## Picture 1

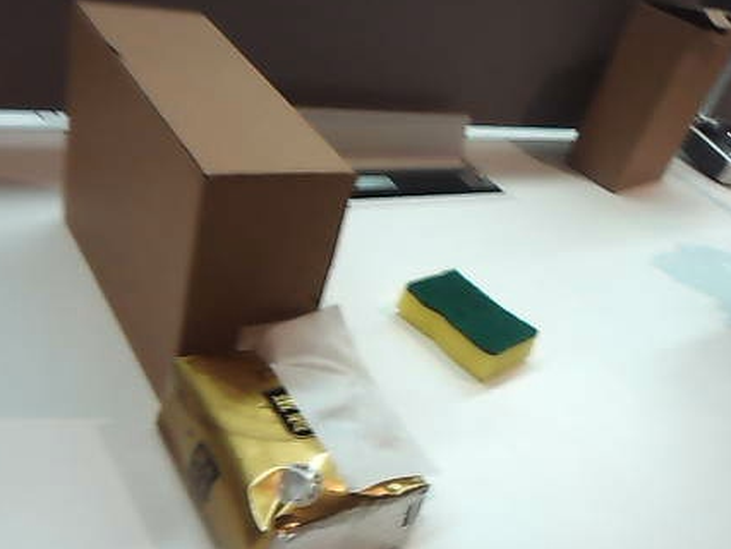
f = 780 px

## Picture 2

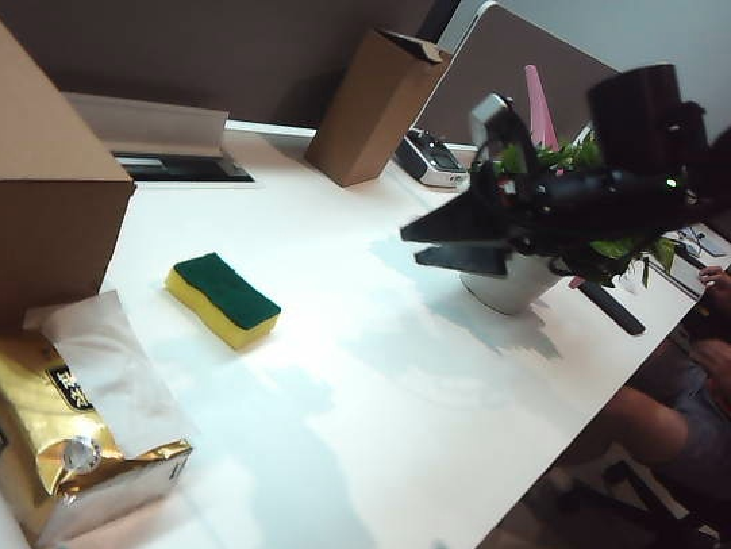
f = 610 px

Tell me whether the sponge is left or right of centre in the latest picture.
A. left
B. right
A
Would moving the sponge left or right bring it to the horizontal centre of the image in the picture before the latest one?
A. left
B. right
A
